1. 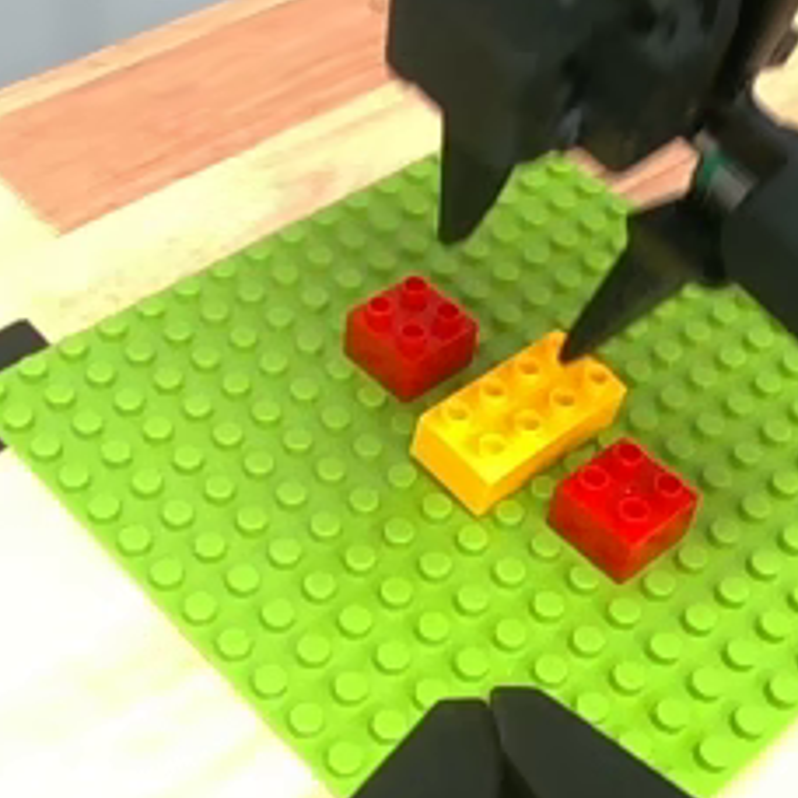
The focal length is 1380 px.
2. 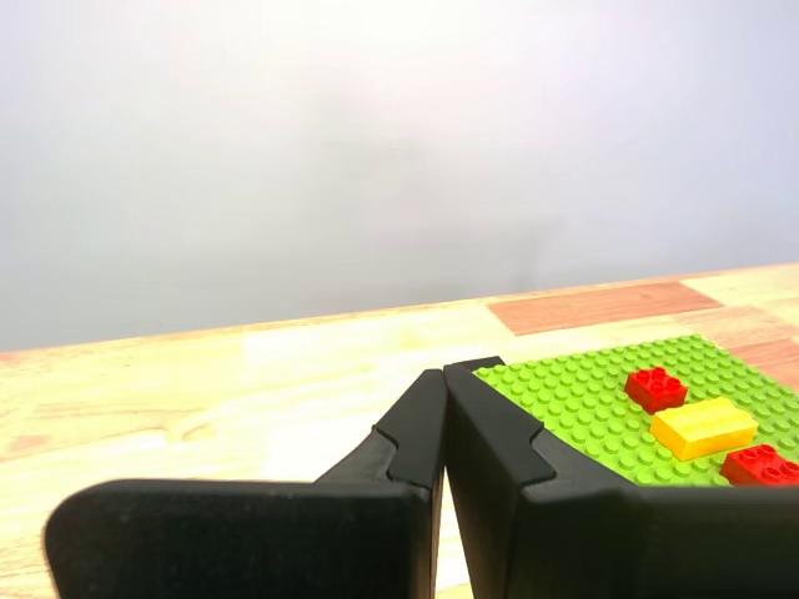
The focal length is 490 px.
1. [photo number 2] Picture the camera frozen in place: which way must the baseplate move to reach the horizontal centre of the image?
left
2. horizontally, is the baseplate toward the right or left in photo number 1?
left
